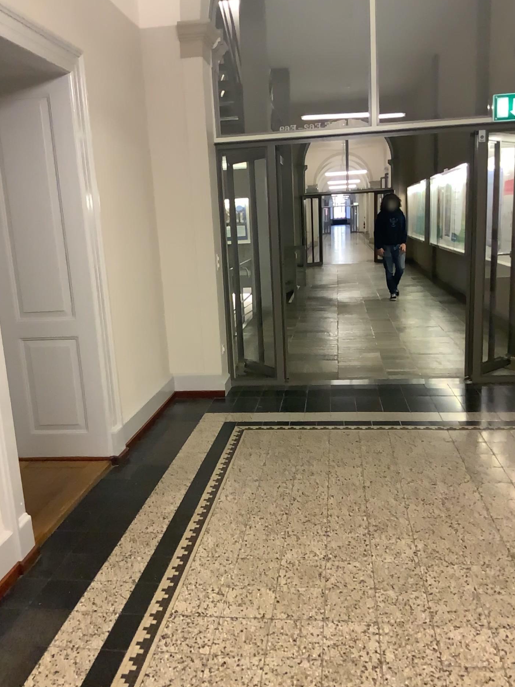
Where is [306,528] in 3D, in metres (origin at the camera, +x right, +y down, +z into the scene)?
(0.24, 0.91, 2.89)

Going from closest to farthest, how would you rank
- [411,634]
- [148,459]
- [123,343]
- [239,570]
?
[411,634] < [239,570] < [148,459] < [123,343]

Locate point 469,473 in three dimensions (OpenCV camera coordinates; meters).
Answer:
(1.22, 0.75, 3.39)

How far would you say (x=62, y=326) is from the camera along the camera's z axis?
11.9 ft

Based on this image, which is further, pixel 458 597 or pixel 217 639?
pixel 458 597

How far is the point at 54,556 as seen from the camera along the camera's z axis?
2728 mm

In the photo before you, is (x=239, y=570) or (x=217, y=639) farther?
(x=239, y=570)

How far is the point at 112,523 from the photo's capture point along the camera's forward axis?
9.92ft

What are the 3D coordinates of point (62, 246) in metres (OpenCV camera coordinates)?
(-1.17, -0.59, 3.53)

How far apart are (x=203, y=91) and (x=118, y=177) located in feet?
3.87

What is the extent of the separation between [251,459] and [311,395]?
1.28m

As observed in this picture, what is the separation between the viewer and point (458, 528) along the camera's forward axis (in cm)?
282

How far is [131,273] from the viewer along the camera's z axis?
435cm

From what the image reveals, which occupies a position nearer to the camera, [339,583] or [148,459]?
[339,583]

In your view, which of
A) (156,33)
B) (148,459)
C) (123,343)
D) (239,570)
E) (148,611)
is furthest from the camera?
(156,33)

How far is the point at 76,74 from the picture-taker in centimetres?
333

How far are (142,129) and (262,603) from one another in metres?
3.69

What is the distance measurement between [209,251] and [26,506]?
8.38ft

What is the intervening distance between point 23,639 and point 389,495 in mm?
1875

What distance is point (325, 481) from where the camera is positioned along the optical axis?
3.39 m

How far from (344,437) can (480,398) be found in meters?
1.28

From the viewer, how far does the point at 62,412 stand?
3.78 meters

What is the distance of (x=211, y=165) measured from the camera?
4.82 m
